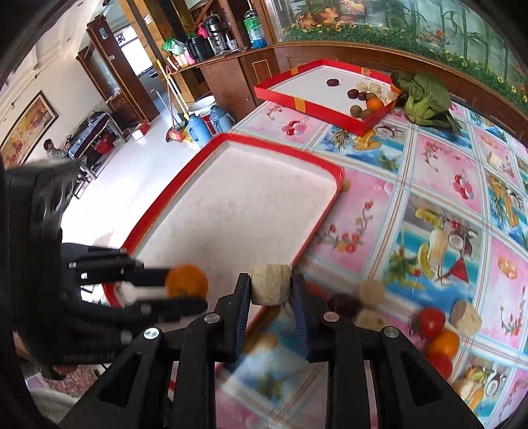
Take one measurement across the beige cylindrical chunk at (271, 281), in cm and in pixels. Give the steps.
Actual size ≈ 2.3 cm
Opposite edges: (271, 264), (271, 305)
Apparent size = 305 − 264 = 41 px
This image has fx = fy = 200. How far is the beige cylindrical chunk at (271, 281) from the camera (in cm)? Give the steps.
Depth = focal length × actual size ÷ apparent size = 200 × 2.3 ÷ 41 = 11.2 cm
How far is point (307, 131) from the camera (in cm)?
30.7
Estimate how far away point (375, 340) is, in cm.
6.2
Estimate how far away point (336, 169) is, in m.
0.218
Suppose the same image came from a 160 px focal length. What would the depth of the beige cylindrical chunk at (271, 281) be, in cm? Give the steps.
Depth = focal length × actual size ÷ apparent size = 160 × 2.3 ÷ 41 = 9.0 cm
